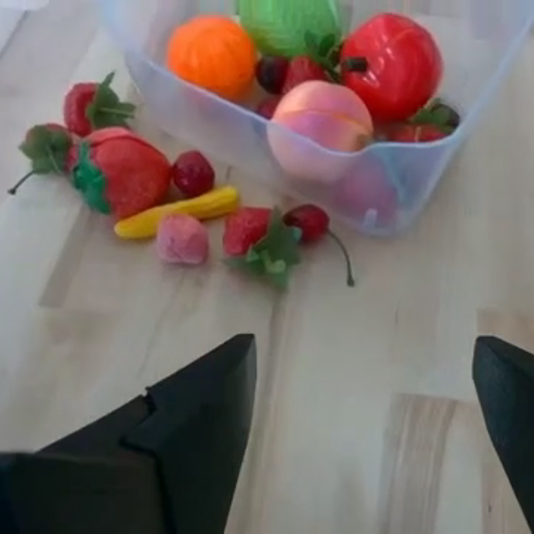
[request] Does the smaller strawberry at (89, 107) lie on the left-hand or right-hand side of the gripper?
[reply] left
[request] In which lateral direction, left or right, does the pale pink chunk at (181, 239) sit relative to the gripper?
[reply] left
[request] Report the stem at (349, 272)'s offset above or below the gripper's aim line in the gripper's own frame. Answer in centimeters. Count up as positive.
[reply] -2.9
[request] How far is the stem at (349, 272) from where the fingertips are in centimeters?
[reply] 13.9
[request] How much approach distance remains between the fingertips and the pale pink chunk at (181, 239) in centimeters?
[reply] 12.9
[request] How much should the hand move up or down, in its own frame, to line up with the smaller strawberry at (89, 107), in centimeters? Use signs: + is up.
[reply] 5.1
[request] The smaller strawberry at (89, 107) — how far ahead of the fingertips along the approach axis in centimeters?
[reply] 18.1
